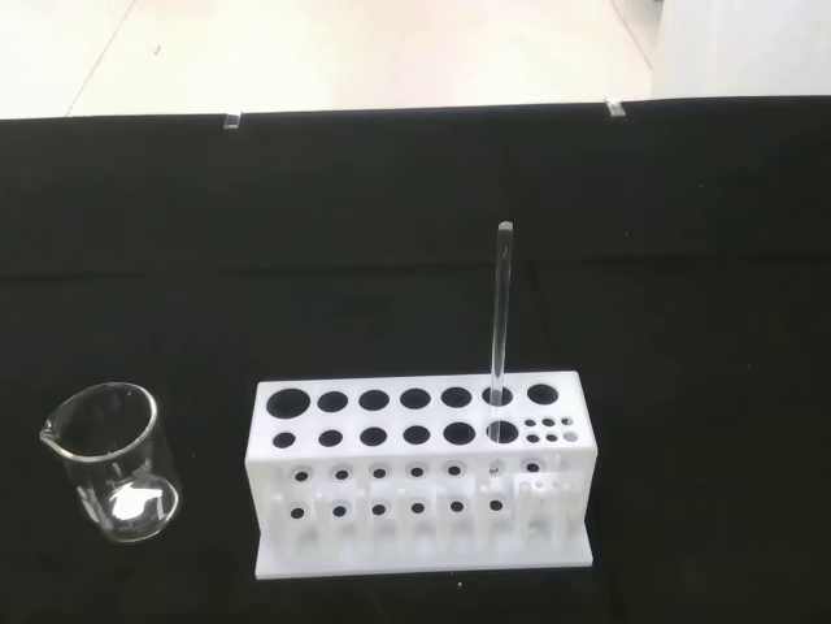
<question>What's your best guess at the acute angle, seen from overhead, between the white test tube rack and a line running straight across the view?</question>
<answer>2°</answer>
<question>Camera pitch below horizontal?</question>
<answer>41°</answer>
